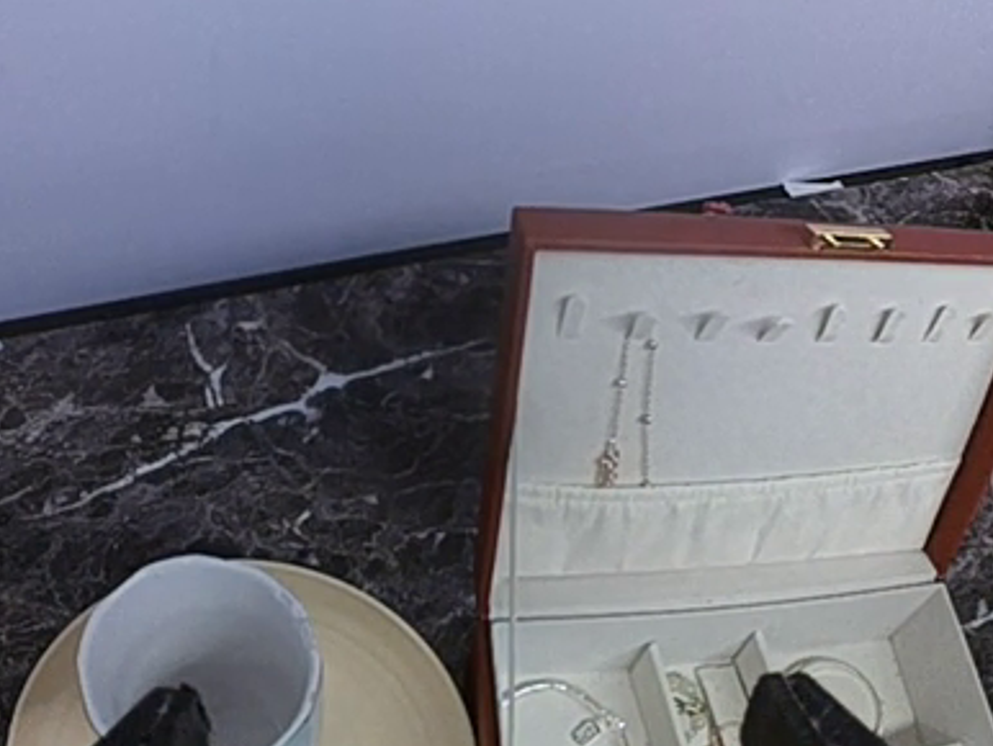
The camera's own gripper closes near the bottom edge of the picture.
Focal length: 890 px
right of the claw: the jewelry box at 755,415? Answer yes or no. Yes
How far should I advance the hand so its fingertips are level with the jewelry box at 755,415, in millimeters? About 220 mm
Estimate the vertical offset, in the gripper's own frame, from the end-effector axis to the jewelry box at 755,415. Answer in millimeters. 104 mm down
